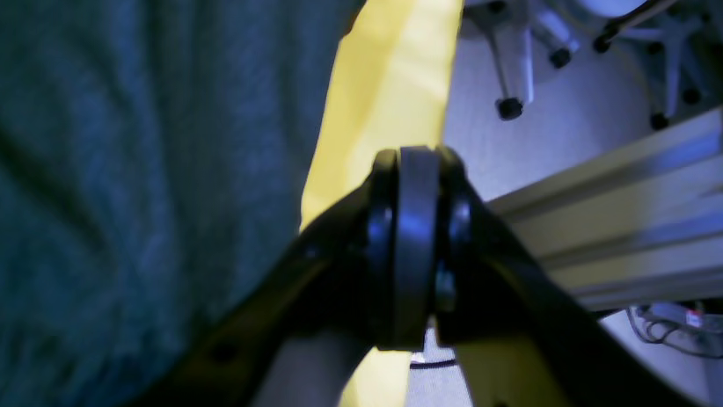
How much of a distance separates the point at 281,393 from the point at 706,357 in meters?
2.36

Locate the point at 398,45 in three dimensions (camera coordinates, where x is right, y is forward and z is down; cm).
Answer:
(2.0, 25.3, -8.4)

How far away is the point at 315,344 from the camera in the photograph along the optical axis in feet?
0.27

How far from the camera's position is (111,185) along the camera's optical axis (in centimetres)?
16.4

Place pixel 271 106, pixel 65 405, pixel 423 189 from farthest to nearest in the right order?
pixel 271 106 > pixel 65 405 > pixel 423 189

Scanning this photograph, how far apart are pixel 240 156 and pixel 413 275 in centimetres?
11.2

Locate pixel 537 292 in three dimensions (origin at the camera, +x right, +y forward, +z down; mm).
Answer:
(28, 73, 14)

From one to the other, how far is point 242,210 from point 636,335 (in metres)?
1.89

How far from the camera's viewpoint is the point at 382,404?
0.18 m

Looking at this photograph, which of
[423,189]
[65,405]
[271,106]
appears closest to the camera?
[423,189]

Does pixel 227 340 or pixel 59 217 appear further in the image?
pixel 59 217

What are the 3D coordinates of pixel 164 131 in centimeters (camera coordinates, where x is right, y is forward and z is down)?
(-6.9, 17.7, -2.5)

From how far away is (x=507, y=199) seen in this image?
0.858 feet

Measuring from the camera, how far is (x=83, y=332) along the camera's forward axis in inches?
5.79

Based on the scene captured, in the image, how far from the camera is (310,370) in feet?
0.27

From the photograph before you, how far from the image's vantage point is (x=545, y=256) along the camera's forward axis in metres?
0.23

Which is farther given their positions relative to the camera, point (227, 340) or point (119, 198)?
point (119, 198)

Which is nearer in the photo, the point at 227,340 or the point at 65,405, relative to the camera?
the point at 227,340

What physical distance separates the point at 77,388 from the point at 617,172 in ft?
0.70

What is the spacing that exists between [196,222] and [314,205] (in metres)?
0.05

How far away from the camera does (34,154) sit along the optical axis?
0.15m

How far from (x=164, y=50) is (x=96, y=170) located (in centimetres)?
5.2

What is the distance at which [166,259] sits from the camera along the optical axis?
0.543ft
